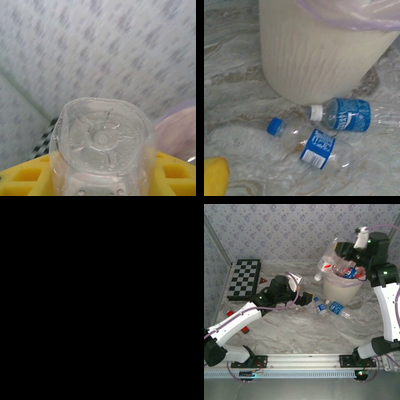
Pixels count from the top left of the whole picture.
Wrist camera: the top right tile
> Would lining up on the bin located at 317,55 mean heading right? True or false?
false
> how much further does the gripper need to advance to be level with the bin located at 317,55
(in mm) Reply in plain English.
Approx. 198 mm.
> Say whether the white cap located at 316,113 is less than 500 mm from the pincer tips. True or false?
true
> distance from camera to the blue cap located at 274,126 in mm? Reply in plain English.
Roughly 337 mm.
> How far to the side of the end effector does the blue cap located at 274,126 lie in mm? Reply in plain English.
Probably 87 mm to the left.
